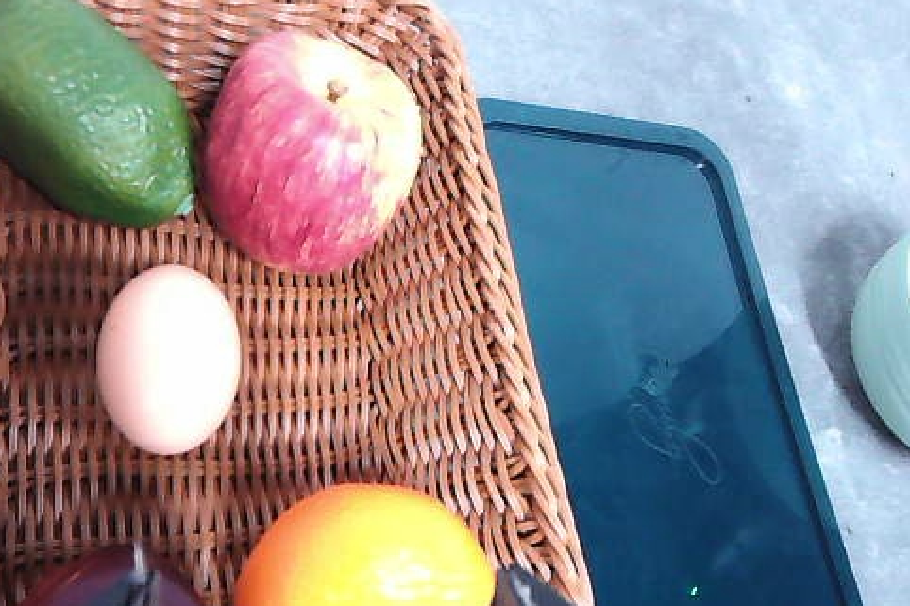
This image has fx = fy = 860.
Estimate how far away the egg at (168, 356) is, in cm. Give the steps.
Actual size ≈ 5.8 cm
Endpoints: (168, 265), (168, 454)
Size in pixels = 454 - 265 = 189 px
Distance from the camera = focal length × actual size / size in pixels = 860 × 5.8 / 189 = 26.4 cm
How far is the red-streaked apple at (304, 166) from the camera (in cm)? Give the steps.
Actual size ≈ 7.6 cm
Endpoints: (267, 263), (350, 48)
Size in pixels = √((350 - 267)² + (263 - 48)²) = 230 px
Distance from the camera = focal length × actual size / size in pixels = 860 × 7.6 / 230 = 28.4 cm
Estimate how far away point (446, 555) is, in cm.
23.8
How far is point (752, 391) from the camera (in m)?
0.40
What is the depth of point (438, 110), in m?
0.32
